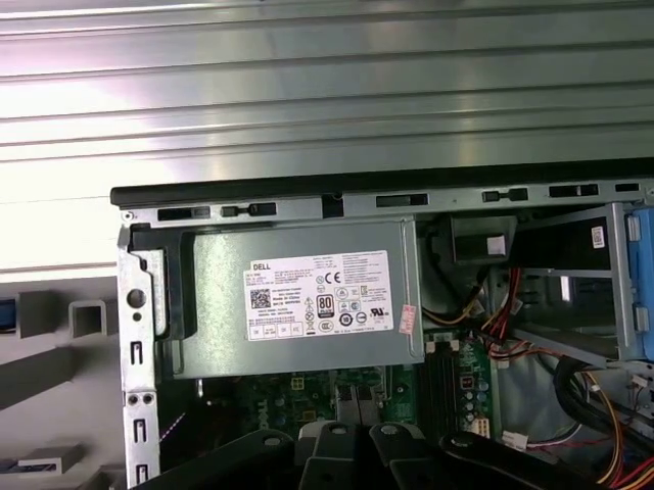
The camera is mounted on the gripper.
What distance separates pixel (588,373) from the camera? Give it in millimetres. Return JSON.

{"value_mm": 317}

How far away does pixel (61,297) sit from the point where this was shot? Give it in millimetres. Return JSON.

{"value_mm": 365}

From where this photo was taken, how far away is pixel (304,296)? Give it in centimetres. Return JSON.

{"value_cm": 21.5}

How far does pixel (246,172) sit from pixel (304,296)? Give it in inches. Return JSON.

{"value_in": 7.8}

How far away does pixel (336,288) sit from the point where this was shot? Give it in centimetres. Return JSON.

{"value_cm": 21.6}

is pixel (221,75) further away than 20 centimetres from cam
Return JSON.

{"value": true}

